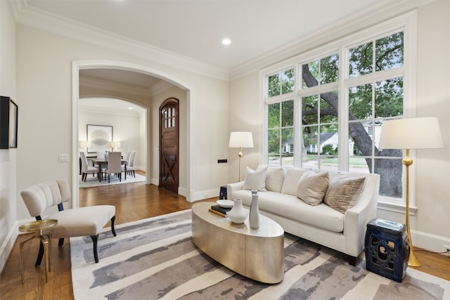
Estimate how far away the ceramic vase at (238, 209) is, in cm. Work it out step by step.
Opposite edges: (238, 198), (238, 224)
Physical size: about 25.6 cm
Size in the image = 224 - 198 = 26 px
Focal length: about 210 px
Depth = focal length * physical size / size in the image = 210 * 25.6 / 26 = 206.8 cm
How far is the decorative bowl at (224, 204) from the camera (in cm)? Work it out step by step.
Opposite edges: (216, 203), (234, 204)
Physical size: about 21.6 cm
Size in the image = sqrt((234 - 216)^2 + (204 - 203)^2) = 18 px
Depth = focal length * physical size / size in the image = 210 * 21.6 / 18 = 252.0 cm
